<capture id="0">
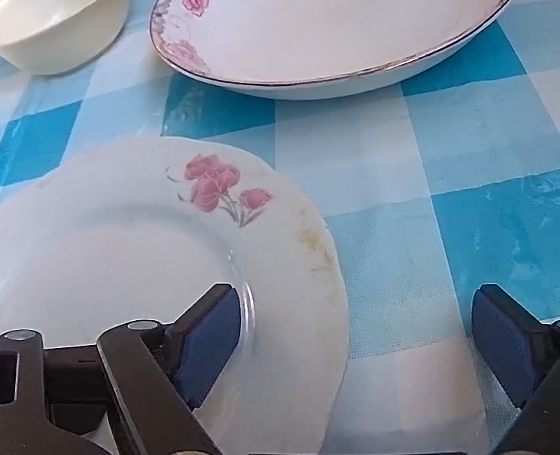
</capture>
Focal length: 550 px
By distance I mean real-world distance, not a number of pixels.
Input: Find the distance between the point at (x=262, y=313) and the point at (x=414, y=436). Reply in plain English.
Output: About 5.8 centimetres, straight-line.
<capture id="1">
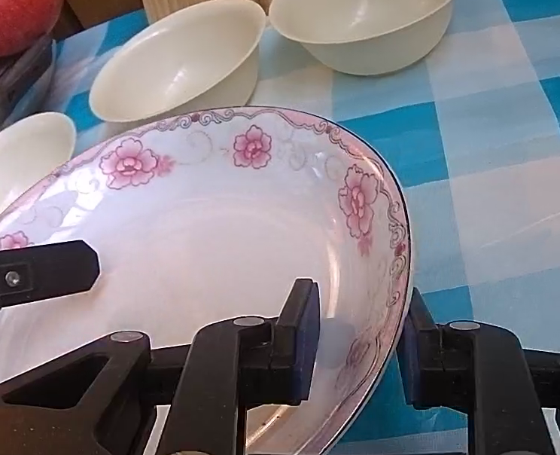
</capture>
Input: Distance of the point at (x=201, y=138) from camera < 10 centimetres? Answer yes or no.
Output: No
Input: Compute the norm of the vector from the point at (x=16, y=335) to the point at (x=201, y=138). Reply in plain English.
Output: Approximately 10.2 centimetres.
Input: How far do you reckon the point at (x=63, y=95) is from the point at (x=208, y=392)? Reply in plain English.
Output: Around 42.8 centimetres.
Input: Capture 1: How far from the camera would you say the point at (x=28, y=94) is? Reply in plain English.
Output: Its depth is about 38.6 centimetres.
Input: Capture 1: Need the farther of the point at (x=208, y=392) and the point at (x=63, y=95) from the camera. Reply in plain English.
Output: That would be the point at (x=63, y=95).
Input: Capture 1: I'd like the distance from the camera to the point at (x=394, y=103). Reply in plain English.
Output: It's roughly 28.7 centimetres from the lens.
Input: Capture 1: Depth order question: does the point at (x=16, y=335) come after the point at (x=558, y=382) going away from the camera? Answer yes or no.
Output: Yes
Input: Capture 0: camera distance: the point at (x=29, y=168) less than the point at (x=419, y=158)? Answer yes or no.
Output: No
